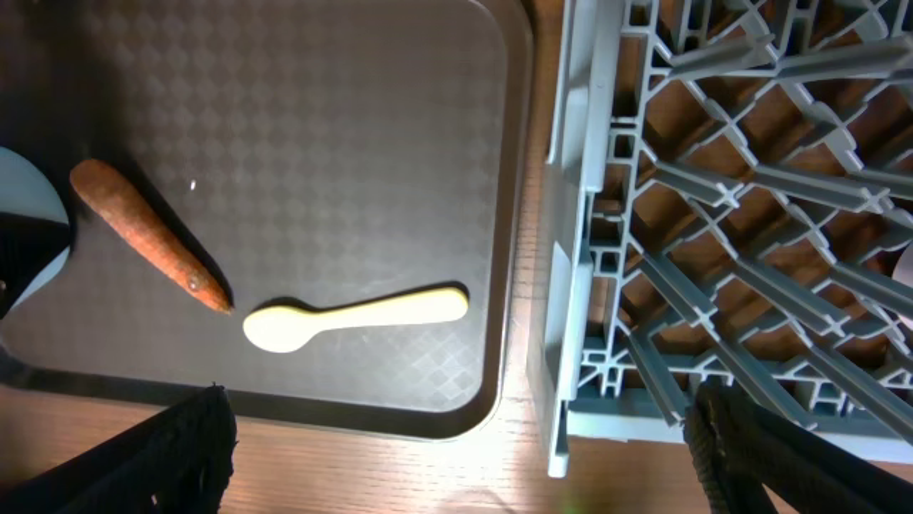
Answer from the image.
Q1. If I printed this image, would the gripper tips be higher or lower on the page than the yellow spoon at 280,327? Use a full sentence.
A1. In the image, the gripper tips appear lower than the yellow spoon at 280,327.

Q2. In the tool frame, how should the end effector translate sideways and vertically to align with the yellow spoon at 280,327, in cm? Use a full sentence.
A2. It's 12.0 centimeters left and 10.8 centimeters down in the gripper's frame.

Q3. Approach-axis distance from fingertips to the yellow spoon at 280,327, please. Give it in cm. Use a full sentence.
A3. The forward offset of the yellow spoon at 280,327 from the gripper's fingertips along the approach axis is 19.8 centimeters.

